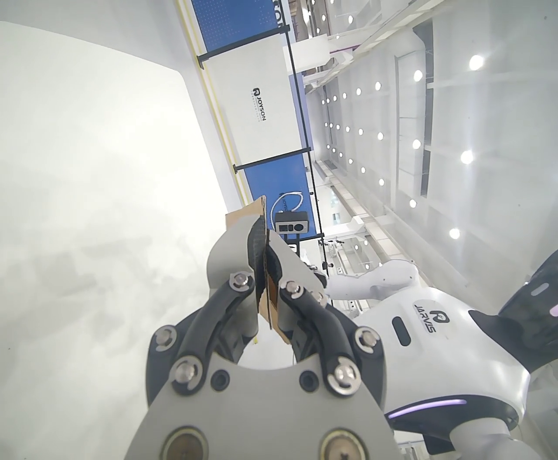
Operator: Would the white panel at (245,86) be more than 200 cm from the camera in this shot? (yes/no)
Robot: Yes
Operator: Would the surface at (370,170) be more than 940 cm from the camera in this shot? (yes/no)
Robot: No
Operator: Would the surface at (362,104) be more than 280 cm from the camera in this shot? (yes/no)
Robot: Yes
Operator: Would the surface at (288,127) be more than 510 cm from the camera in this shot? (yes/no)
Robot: No
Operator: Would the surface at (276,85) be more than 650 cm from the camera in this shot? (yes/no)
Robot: No
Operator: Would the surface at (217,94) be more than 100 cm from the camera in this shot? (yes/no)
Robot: Yes
